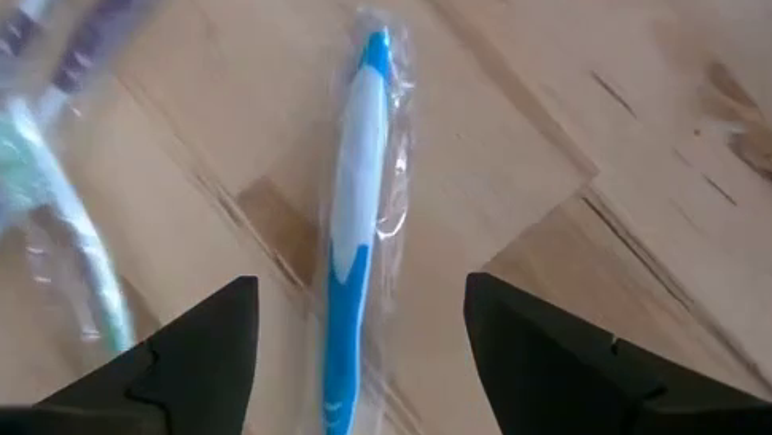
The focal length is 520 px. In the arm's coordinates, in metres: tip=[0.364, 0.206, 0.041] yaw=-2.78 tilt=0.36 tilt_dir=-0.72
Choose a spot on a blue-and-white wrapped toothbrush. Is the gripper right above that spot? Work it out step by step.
Blue-and-white wrapped toothbrush: pixel (346, 220)
Spot straight below the gripper: (383, 258)
Error right in the picture ≈ -0.011 m
Error up in the picture ≈ 0.012 m
Picture right, in the arm's axes = (cos(yaw), sin(yaw)) = (cos(-2.78), sin(-2.78)) = (-0.935, -0.354)
Picture up, in the arm's axes = (-sin(yaw), cos(yaw)) = (0.354, -0.935)
Move = error right × picture right + error up × picture up = -0.011 × (-0.935, -0.354) + 0.012 × (0.354, -0.935) = (0.015, -0.007) m
Target = tip + move = (0.364, 0.206) + (0.015, -0.007) = (0.379, 0.199) m
Distance to move = √(0.015² + (-0.007)²) = 0.017 m
Lined up (within 0.02 m)? 0.017 < 0.02, so yes
